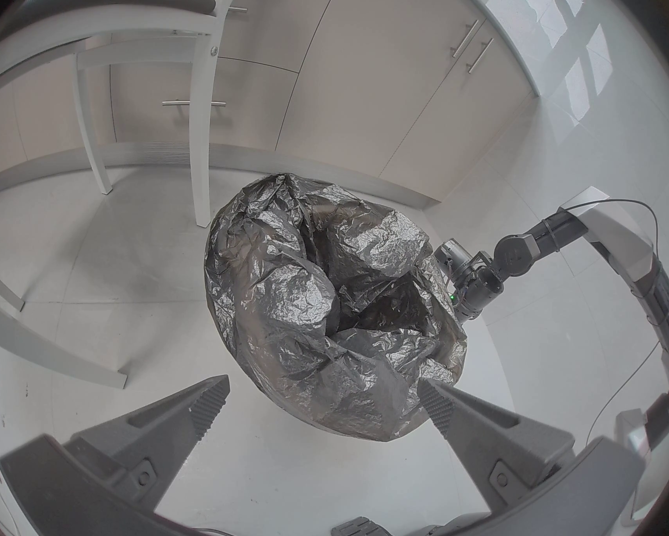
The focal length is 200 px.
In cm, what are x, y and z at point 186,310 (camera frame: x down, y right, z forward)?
(7.5, -26.8, 30.8)

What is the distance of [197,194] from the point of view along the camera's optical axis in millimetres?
353

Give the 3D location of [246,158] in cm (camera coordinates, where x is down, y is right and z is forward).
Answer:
(-34.7, -26.8, 55.7)

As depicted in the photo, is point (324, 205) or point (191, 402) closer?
point (191, 402)

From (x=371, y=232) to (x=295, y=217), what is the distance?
0.262ft

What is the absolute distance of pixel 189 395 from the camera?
0.058 metres

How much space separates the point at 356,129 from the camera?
536mm

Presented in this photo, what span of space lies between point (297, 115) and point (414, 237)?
48.0 centimetres

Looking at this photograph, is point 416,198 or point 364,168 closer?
point 364,168

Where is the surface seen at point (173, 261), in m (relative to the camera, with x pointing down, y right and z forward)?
(-0.019, -0.332, 0.344)

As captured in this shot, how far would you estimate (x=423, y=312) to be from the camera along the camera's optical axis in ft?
0.705

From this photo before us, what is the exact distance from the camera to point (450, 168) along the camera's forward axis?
737 mm

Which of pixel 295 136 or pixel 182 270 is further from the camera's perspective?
pixel 295 136

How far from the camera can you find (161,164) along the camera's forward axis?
18.06 inches

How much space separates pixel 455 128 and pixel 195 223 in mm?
863

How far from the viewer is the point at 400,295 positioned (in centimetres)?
23.6

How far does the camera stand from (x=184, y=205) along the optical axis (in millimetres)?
431

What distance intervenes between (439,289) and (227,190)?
58.1 centimetres

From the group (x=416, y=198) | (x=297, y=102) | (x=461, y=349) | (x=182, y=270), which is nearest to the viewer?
(x=461, y=349)

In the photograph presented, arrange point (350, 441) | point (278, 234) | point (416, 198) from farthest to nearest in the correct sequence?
point (416, 198) → point (350, 441) → point (278, 234)

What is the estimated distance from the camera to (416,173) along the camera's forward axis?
73.7 cm

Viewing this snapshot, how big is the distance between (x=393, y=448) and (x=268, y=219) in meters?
0.488

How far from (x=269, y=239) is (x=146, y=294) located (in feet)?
1.116
